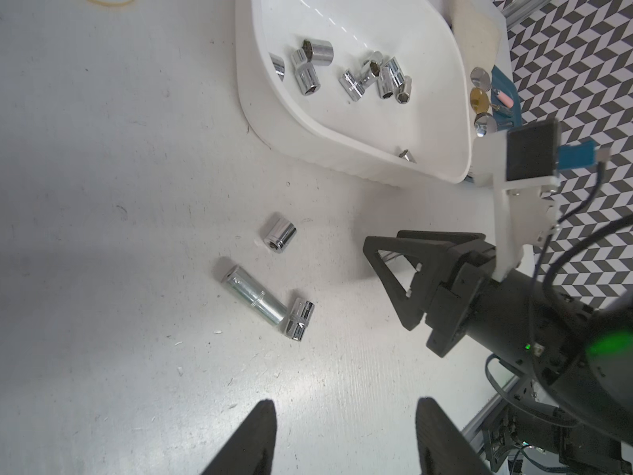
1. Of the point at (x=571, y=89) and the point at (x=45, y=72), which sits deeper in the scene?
That would be the point at (x=571, y=89).
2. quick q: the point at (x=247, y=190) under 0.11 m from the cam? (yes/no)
no
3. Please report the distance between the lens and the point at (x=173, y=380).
It's about 0.166 m away.
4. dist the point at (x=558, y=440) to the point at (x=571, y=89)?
My estimate is 0.663 m.
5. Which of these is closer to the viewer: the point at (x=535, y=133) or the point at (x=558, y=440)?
the point at (x=535, y=133)
